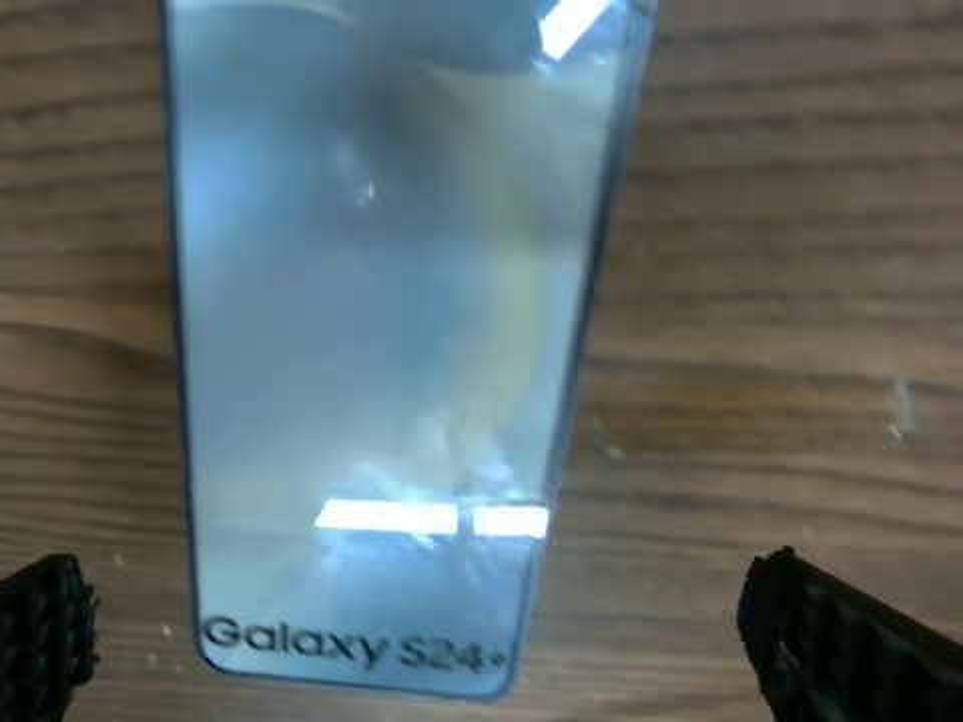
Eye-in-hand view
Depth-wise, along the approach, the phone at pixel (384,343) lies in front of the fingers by 0.038 meters.
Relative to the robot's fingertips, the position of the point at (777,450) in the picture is higher.
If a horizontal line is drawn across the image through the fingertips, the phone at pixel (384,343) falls above it.
